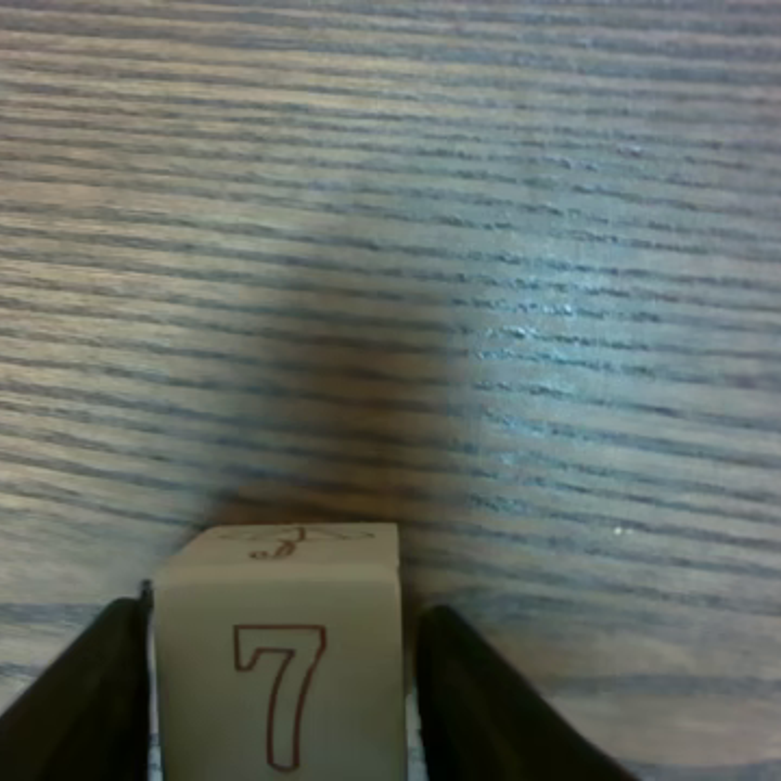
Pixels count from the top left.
**Question:** Fingertips: closer than 0.035 m to the cube @ column 276, row 595? Yes or no?
**Answer:** yes

